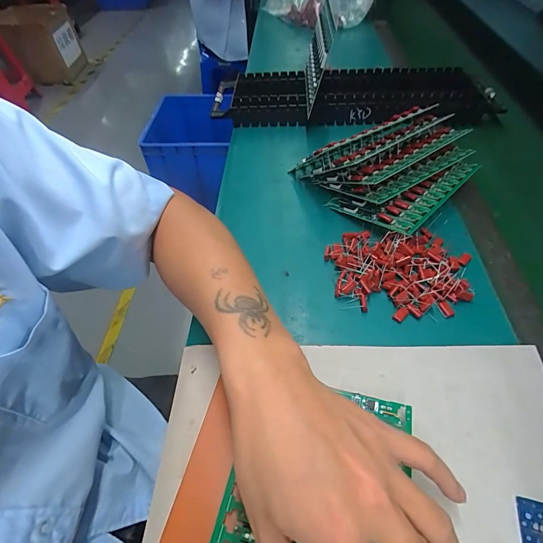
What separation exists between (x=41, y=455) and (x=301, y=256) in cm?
31.6

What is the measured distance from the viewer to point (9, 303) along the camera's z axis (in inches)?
10.39

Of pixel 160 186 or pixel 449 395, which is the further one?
pixel 160 186

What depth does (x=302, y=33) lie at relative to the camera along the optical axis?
767 millimetres

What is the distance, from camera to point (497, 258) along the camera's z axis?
1.202ft

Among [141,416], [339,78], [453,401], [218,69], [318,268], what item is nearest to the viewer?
[453,401]

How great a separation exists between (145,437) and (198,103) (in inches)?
59.13

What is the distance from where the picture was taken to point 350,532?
0.161m

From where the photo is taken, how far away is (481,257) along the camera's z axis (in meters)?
0.369

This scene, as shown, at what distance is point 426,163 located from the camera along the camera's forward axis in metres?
0.410

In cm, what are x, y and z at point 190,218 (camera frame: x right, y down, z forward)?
(-7.5, -5.0, 31.6)

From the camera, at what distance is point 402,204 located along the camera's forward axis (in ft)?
1.273

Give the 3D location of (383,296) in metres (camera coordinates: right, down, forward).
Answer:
(0.113, 0.025, 0.338)

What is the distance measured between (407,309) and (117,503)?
1.243 ft

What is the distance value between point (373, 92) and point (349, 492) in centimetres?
57.6

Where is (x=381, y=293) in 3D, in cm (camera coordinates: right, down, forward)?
(11.1, 2.2, 33.9)

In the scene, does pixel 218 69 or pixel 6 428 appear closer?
pixel 6 428

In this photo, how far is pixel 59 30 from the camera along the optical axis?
2166mm

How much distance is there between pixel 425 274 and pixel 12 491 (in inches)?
16.37

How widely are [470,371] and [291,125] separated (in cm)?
43.1

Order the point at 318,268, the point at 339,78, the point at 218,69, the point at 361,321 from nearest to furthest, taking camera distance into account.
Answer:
the point at 361,321 < the point at 318,268 < the point at 339,78 < the point at 218,69

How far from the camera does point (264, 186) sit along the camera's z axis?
46.3 centimetres

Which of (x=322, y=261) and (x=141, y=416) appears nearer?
(x=322, y=261)
